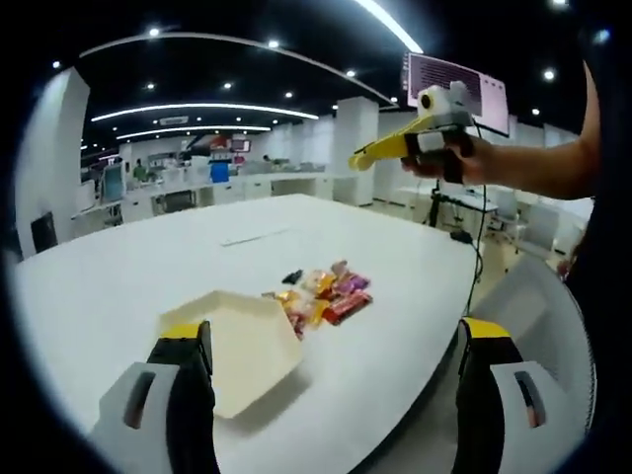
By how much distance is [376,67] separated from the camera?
278.6cm

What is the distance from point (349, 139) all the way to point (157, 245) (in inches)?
182.16

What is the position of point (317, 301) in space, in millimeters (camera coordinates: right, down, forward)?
(-21, 111, 339)

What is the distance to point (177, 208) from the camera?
8.675ft

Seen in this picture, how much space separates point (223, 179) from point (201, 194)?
0.496m

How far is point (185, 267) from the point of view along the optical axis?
41.9 cm

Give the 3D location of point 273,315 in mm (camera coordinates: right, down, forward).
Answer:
(-88, 123, 296)

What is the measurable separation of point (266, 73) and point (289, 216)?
409.2 cm

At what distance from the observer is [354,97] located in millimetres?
4253

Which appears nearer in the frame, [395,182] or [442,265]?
[442,265]

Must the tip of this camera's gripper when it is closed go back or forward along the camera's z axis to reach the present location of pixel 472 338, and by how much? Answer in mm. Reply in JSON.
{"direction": "back", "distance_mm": 50}

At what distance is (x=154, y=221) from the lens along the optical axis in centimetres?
73.9

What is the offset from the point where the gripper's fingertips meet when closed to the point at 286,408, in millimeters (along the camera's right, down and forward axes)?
(-45, 138, 41)

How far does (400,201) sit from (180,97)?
6.100m

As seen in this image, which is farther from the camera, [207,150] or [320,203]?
[207,150]

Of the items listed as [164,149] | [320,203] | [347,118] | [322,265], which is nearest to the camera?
[322,265]

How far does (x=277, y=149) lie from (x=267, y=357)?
7.072m

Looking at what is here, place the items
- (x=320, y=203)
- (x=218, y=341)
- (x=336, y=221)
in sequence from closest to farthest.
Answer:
(x=218, y=341) → (x=336, y=221) → (x=320, y=203)

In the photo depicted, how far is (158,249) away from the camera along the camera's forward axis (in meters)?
0.485

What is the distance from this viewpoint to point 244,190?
243.8 centimetres

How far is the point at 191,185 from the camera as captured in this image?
2046 mm

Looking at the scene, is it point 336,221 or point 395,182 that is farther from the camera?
point 395,182

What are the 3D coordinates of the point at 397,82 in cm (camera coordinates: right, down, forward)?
(135.3, -308.1, 321.6)

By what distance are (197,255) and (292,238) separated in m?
0.298

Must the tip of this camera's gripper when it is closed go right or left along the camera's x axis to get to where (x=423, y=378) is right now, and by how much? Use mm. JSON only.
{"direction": "right", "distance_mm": 122}

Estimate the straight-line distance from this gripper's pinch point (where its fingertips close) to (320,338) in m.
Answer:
0.183

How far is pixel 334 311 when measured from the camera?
0.320 m
